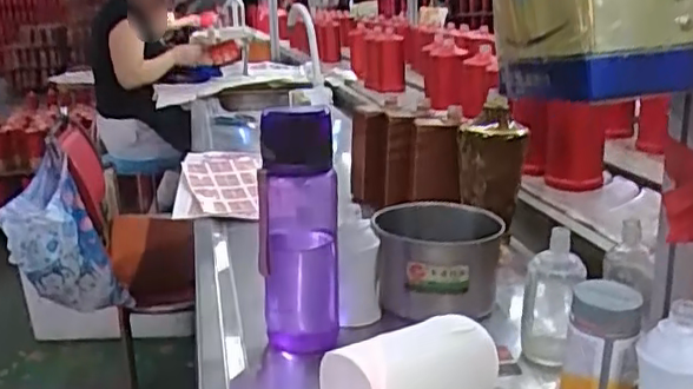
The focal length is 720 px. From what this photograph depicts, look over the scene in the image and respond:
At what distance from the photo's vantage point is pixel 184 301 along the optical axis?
1.55m

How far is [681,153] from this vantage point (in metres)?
0.57

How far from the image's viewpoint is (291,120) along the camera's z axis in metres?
0.66

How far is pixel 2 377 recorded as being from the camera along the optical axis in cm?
199.1

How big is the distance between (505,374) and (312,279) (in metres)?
0.19

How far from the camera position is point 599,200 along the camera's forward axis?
1090 millimetres

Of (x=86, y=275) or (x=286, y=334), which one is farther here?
(x=86, y=275)

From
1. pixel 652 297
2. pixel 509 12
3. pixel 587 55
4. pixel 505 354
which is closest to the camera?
pixel 587 55

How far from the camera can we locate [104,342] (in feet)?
6.95

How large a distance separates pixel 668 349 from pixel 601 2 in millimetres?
246

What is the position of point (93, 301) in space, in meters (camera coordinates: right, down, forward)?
(-0.493, 0.208, 1.408)

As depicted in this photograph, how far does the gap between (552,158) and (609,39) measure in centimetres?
78.7

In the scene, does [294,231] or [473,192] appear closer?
[294,231]

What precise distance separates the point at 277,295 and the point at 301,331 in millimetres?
46

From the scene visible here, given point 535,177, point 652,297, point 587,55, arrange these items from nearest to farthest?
point 587,55, point 652,297, point 535,177

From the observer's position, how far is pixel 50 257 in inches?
52.10

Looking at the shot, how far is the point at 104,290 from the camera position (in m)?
1.41

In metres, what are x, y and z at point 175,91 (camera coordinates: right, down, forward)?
(-0.554, -0.333, 2.330)

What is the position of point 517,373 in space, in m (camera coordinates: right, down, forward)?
(0.154, 0.161, 0.649)

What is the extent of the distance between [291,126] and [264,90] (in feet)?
5.92

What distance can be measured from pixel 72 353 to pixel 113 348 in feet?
0.55

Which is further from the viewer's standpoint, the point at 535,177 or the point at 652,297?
the point at 535,177

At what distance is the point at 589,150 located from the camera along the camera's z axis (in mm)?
1196
